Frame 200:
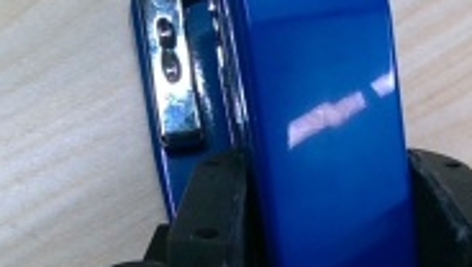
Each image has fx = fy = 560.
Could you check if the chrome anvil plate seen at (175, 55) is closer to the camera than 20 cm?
yes
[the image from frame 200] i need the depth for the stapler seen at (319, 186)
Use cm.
8.7 cm
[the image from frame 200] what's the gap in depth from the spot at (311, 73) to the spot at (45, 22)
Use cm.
5.4 cm
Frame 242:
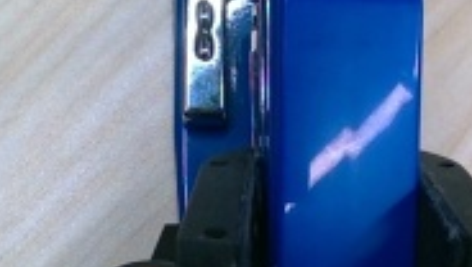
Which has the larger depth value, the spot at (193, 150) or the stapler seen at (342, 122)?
the spot at (193, 150)
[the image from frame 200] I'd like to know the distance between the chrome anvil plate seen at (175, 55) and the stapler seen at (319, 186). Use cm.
4.9 cm
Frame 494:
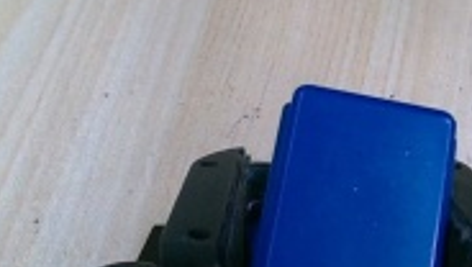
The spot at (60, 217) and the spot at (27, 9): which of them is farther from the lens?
the spot at (27, 9)
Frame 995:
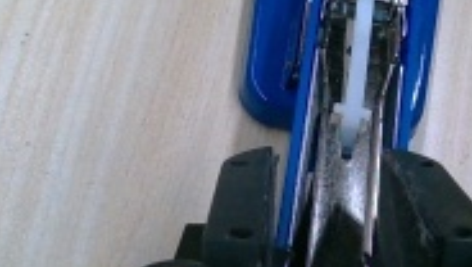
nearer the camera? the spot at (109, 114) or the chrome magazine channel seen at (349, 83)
the chrome magazine channel seen at (349, 83)
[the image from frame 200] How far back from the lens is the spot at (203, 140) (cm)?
11.9 cm
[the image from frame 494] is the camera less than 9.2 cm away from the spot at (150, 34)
no
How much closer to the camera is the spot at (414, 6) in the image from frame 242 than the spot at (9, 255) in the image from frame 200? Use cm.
3.6 cm
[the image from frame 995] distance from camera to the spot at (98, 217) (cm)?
14.0 cm
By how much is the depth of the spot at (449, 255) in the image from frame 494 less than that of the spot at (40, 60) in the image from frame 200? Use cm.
6.3 cm
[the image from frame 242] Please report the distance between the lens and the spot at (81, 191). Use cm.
13.3 cm
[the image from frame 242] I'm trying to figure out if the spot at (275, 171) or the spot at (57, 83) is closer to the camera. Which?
the spot at (275, 171)
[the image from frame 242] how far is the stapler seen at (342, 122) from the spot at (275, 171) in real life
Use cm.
1.3 cm
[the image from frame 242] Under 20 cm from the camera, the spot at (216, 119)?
yes
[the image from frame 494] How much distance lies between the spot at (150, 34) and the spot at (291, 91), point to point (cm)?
4.0 cm
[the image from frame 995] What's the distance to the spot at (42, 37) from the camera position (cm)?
15.8 cm
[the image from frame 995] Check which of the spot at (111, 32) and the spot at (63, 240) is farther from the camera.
the spot at (111, 32)
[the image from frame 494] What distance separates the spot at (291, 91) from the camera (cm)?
14.2 cm
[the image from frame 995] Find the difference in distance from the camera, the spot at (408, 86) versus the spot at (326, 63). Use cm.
3.1 cm
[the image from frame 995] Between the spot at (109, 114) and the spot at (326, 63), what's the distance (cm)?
6.4 cm
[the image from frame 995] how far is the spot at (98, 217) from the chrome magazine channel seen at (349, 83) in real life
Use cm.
7.2 cm
